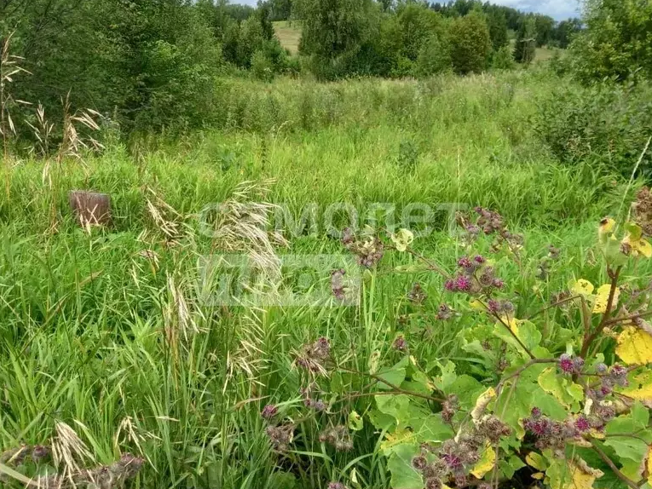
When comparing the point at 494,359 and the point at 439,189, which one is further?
the point at 439,189

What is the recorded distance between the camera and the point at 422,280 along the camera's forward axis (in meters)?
2.75

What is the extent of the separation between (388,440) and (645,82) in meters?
8.25

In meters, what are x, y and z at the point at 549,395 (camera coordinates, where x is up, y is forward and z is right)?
(-0.45, 1.47, 0.66)

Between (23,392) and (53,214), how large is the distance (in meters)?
1.00

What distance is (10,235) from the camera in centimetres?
314

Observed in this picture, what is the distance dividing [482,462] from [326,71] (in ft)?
116

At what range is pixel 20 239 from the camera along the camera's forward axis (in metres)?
3.06

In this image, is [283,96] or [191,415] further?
[283,96]

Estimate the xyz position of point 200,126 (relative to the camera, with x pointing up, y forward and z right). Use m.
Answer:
(2.54, 10.79, -2.70)

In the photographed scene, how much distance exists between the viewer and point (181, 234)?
200 centimetres

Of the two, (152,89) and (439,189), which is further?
(152,89)

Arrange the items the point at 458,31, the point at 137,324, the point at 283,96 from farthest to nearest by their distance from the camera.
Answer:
1. the point at 458,31
2. the point at 283,96
3. the point at 137,324

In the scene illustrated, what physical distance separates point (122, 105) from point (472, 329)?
10136 mm

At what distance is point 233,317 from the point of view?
1.84 m

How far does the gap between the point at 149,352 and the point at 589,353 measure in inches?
67.3

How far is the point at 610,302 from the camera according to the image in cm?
143

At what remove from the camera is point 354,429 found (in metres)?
1.67

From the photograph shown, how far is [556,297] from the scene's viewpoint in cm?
183

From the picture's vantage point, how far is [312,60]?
35181mm

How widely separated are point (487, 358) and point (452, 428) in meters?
0.44

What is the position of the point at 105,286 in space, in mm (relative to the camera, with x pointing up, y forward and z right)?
(-235, 2756, -1222)

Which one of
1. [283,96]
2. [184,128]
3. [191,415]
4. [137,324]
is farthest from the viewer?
[283,96]
